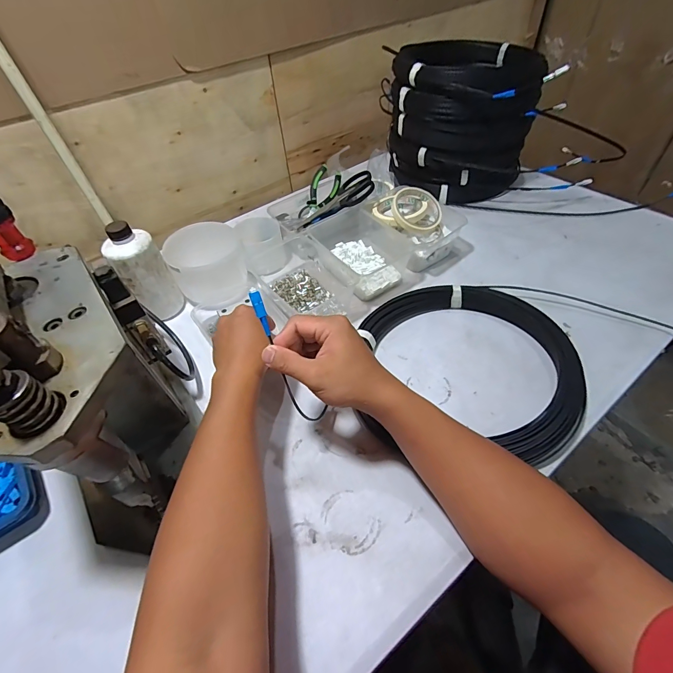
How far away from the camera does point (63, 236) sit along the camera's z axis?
2.342 feet

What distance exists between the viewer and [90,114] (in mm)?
636

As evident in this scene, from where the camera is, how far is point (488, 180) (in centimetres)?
69.0

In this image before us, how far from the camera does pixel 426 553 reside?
35.2cm

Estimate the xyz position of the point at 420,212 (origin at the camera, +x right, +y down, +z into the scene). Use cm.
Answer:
(15.3, -22.6, 64.2)

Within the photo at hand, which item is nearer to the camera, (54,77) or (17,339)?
(17,339)

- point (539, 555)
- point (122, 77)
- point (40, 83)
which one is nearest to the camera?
point (539, 555)

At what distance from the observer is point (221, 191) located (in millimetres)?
872

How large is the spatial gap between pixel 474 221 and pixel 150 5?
0.681 metres

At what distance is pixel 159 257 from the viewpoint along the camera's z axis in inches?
21.48

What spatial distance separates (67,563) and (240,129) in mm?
843

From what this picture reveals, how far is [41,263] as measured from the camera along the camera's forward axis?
14.16 inches

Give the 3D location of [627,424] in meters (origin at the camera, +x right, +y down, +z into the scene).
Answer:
(0.924, 0.281, 1.124)

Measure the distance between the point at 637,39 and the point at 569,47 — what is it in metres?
0.194

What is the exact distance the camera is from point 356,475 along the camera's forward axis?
1.350ft

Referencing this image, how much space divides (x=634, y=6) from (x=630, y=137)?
1.048 feet

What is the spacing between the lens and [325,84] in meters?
0.870

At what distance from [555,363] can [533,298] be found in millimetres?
128

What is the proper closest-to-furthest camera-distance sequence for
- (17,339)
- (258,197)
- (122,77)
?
(17,339) < (122,77) < (258,197)

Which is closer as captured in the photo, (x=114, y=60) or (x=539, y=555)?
(x=539, y=555)

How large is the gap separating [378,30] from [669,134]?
2.855 ft

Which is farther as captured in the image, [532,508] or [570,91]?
[570,91]

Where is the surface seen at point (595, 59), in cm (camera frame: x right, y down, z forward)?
(76.9, -82.1, 105.0)
